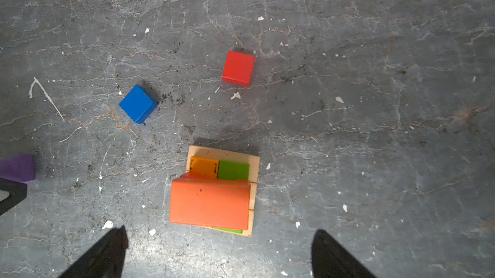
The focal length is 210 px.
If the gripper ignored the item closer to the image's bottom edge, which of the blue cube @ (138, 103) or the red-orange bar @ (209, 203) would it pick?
The blue cube.
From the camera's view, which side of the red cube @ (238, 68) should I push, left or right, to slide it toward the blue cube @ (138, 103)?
Right.
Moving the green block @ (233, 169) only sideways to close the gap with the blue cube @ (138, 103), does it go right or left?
Left.
